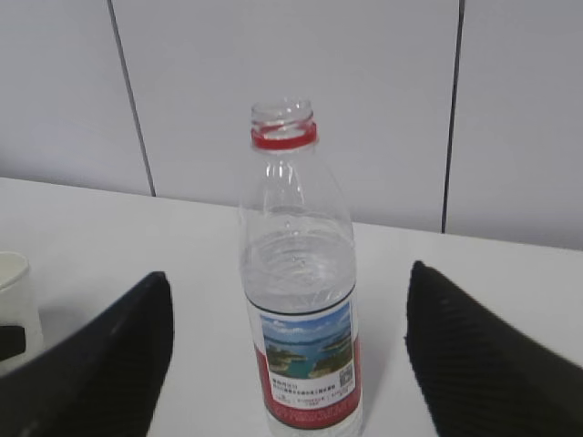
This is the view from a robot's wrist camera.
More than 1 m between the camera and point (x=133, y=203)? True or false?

False.

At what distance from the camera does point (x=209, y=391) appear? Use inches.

Close to 13.4 in.

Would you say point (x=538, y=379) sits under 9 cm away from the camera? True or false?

True.

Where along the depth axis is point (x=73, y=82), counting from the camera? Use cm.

About 63.5 cm.

